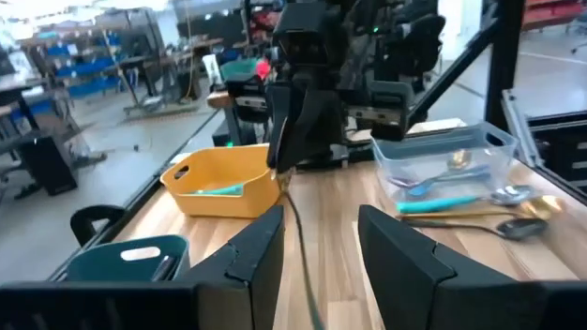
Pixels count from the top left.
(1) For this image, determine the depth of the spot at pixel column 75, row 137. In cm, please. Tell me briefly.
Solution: Roughly 372.0 cm.
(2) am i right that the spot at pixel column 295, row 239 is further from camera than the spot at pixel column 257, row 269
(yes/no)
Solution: yes
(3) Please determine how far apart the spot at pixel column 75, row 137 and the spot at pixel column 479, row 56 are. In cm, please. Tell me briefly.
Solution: Approximately 437.5 cm.
